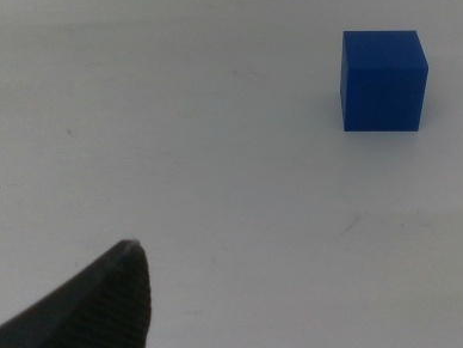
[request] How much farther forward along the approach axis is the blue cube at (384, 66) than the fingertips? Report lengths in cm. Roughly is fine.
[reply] Close to 24 cm.
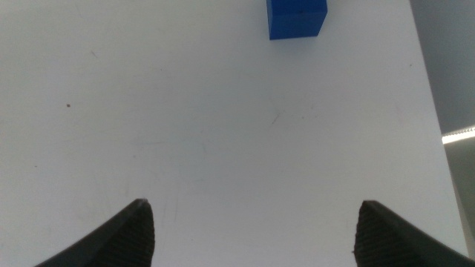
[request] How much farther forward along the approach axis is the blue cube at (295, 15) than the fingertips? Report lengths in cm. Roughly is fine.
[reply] Close to 23 cm.
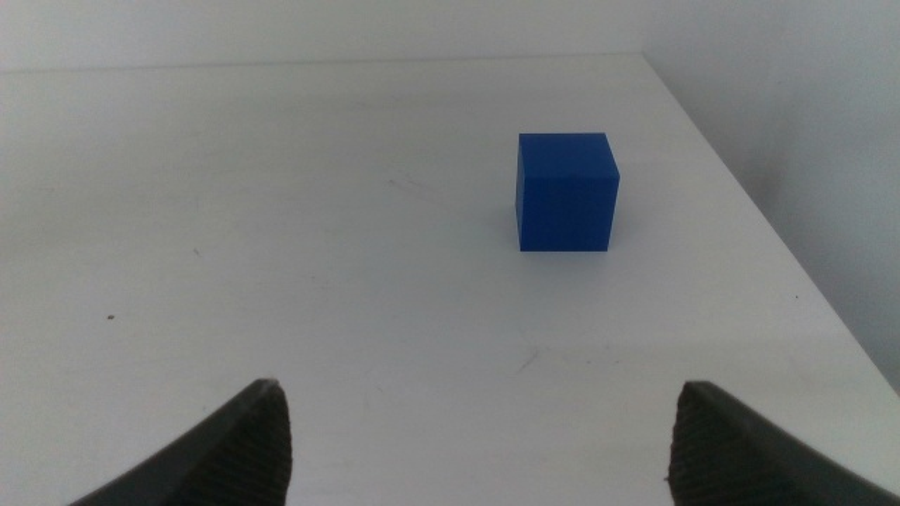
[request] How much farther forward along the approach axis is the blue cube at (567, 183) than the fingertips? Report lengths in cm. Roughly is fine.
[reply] Close to 23 cm.
